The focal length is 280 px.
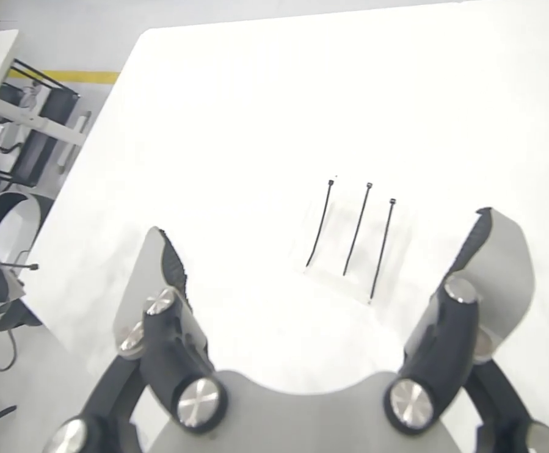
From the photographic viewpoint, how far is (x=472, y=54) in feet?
0.791

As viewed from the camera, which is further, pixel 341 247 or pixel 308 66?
pixel 308 66

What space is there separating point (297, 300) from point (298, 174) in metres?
0.150

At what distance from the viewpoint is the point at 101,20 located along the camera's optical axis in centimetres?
242.0

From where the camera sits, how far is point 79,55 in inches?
97.51

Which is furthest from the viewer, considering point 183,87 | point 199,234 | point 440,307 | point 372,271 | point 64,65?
point 64,65

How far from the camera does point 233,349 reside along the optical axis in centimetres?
34.4

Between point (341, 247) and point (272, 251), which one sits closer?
point (341, 247)

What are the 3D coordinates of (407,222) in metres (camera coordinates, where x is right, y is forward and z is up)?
(0.134, 0.254, 0.004)

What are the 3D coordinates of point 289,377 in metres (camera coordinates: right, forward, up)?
(0.019, 0.295, -0.156)

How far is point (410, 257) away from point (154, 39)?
653 millimetres

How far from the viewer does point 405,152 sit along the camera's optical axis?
0.267 meters

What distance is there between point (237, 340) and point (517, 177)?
0.343m

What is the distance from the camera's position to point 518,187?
0.202m

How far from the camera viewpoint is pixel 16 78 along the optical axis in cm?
245.1

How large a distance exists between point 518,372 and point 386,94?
0.972ft

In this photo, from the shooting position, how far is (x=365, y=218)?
280 millimetres
